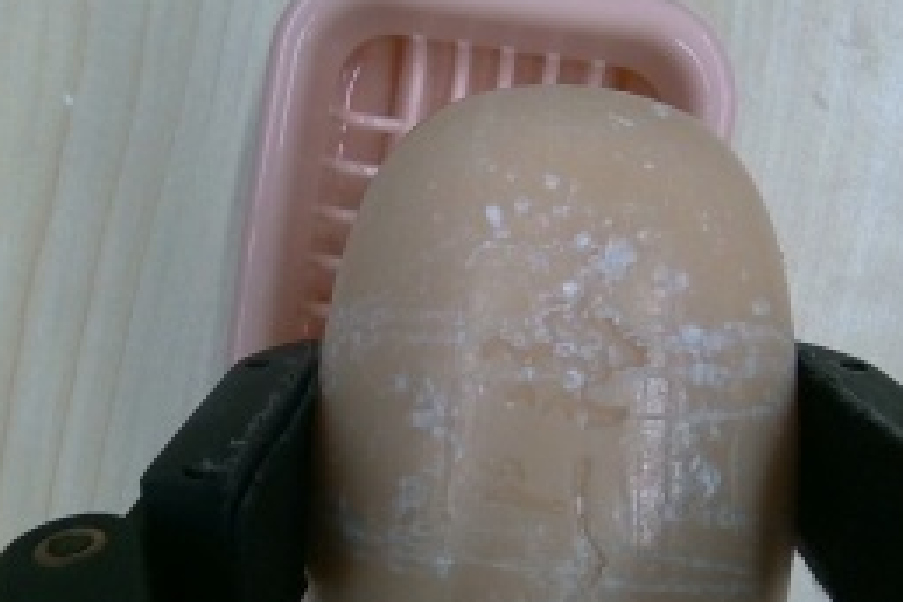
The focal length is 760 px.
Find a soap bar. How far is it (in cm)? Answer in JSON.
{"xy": [554, 537], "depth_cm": 7.1}
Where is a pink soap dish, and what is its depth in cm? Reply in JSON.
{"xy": [411, 36], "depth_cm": 14.7}
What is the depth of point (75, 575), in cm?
6.2
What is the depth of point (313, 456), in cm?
8.4
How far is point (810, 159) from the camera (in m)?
0.162
